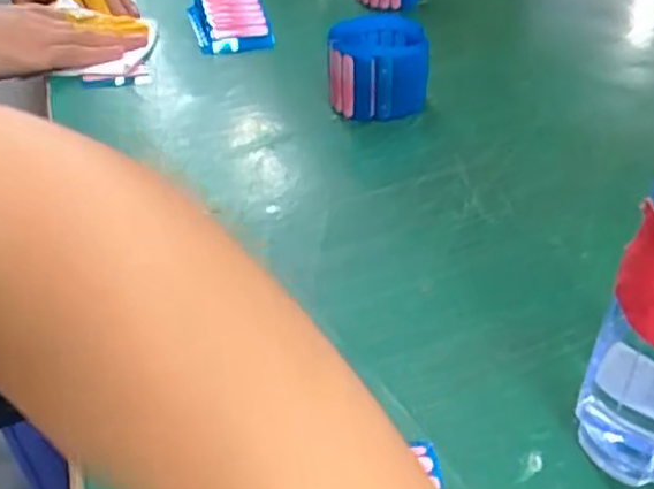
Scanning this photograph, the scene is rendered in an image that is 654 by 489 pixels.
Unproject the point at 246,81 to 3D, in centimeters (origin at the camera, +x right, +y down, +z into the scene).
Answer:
(-7.1, -14.5, 65.7)

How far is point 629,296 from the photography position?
0.278 meters

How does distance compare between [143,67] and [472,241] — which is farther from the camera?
[143,67]

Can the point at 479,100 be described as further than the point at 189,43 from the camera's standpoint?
No

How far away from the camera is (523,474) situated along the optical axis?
0.327 m

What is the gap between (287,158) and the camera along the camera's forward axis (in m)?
0.532

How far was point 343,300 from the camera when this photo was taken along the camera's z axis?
0.403 m

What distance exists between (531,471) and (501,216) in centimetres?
19.4

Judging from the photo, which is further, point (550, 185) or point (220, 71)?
point (220, 71)

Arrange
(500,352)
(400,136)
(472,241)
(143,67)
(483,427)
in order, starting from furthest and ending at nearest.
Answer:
(143,67) → (400,136) → (472,241) → (500,352) → (483,427)

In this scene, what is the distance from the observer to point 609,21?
783mm

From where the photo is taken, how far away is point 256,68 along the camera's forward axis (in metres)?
0.674

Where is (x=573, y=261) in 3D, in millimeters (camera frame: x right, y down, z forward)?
(149, 11, 442)

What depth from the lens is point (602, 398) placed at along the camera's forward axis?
0.335 meters

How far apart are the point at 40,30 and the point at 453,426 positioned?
49.6 centimetres

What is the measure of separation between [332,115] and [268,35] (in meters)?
0.154

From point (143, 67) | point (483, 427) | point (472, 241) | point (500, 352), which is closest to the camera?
point (483, 427)

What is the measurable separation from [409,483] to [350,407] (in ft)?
0.077

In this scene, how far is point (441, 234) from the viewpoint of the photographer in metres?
0.468

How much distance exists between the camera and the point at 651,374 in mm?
321

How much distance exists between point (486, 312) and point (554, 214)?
4.36 inches

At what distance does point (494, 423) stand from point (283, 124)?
308 millimetres

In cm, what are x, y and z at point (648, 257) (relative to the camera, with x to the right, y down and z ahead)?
(11.6, 0.5, 26.3)
